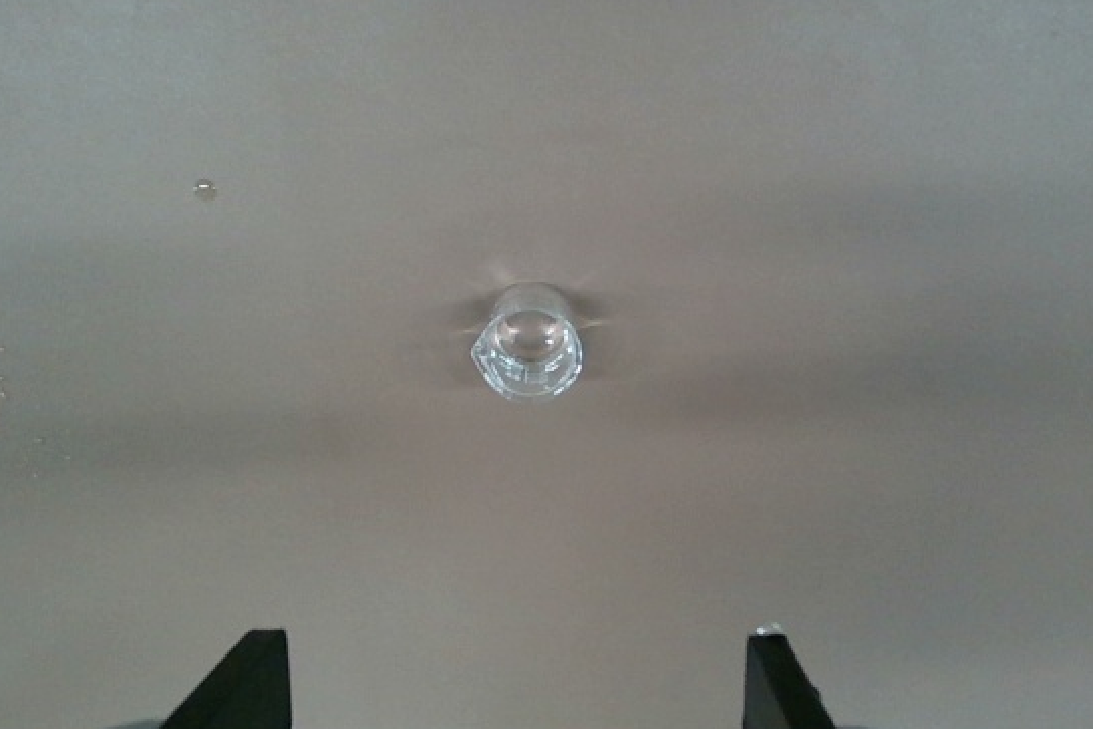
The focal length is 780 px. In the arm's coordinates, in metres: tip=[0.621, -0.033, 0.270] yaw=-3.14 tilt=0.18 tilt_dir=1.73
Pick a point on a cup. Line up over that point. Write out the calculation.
Cup: at (526, 341)
Going straight down, the gripper lands at: (534, 331)
Offset right in the picture ≈ -0.004 m
Offset up in the picture ≈ -0.006 m
Picture right, in the arm's axes = (cos(yaw), sin(yaw)) = (cos(-3.14), sin(-3.14)) = (-1.000, -0.002)
Picture up, in the arm's axes = (-sin(yaw), cos(yaw)) = (0.002, -1.000)
Move = offset right × picture right + offset up × picture up = -0.004 × (-1.000, -0.002) + (-0.006) × (0.002, -1.000) = (0.004, 0.006) m
Target = tip + move = (0.621, -0.033) + (0.004, 0.006) = (0.625, -0.027) m
Length of the move = √(0.004² + 0.006²) = 0.007 m
Lined up before moving (within 0.02 m)? 0.007 < 0.02, so yes
